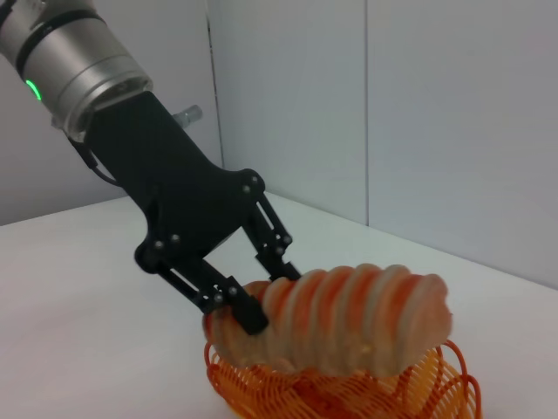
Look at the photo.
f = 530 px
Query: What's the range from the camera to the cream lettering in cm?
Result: can't see any cream lettering
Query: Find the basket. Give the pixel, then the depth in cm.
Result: <262, 388>, 36.5 centimeters
